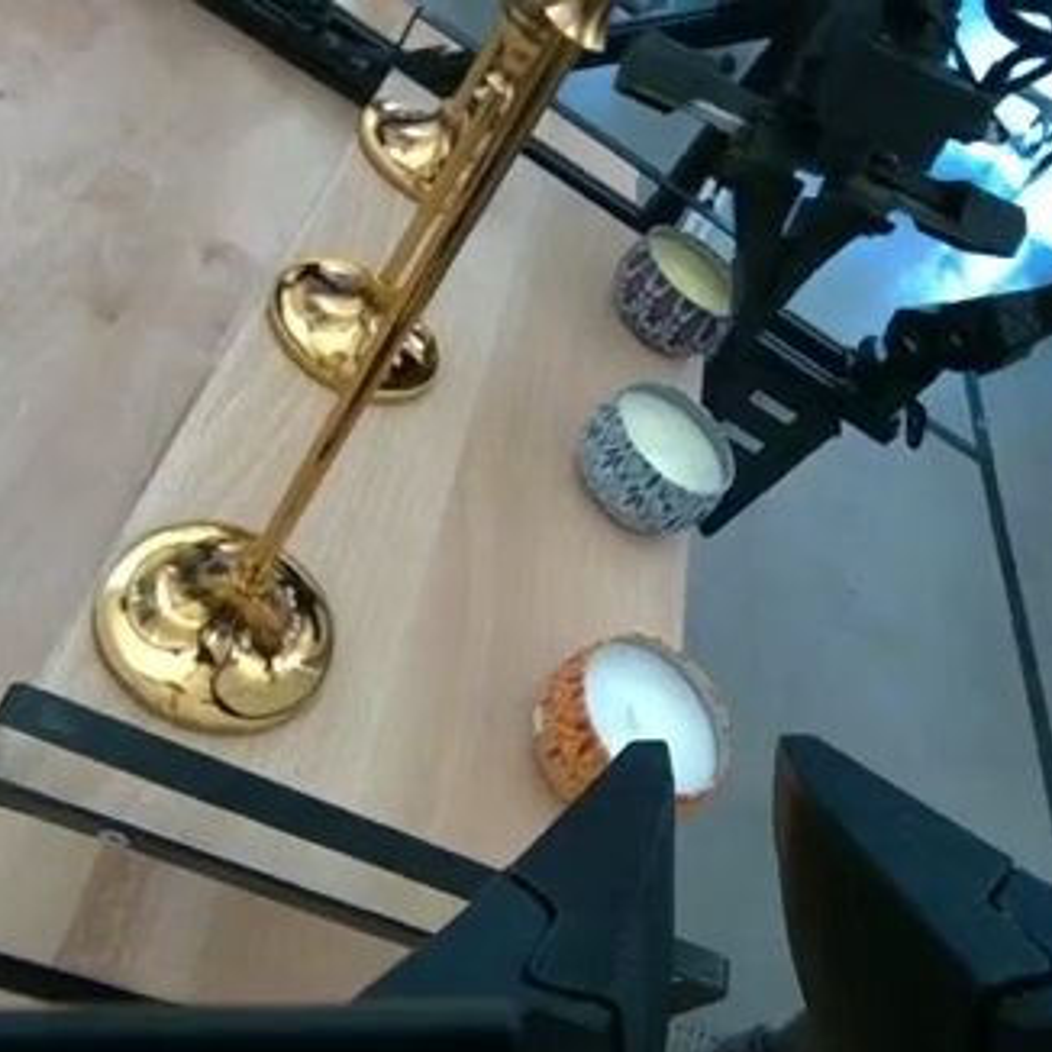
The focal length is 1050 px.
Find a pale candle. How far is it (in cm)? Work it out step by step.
Position in the image: (663, 434)
Endpoints: (624, 392), (722, 490)
Apparent size = √((722 − 624)² + (490 − 392)²) = 139 px
True size ≈ 5.7 cm
Distance = focal length × true size ÷ apparent size = 1050 × 5.7 ÷ 139 = 43.1 cm
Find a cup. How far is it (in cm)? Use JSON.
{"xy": [669, 292], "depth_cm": 49.8}
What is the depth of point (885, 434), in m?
0.92
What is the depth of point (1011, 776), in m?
2.30
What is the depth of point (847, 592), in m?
2.31
